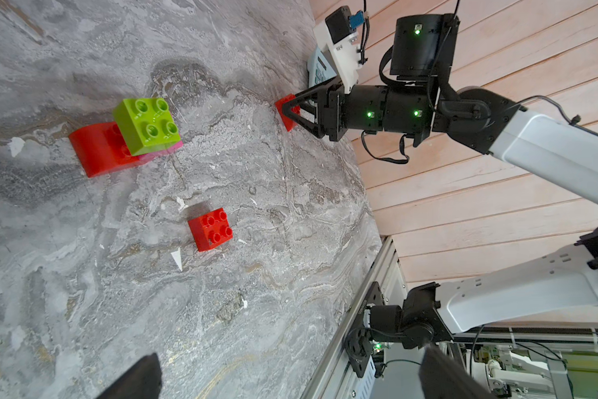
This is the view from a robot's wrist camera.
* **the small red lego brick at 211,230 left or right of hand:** Left.
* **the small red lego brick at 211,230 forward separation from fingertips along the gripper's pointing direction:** 0.161 meters.
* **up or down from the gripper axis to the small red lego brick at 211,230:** Down.
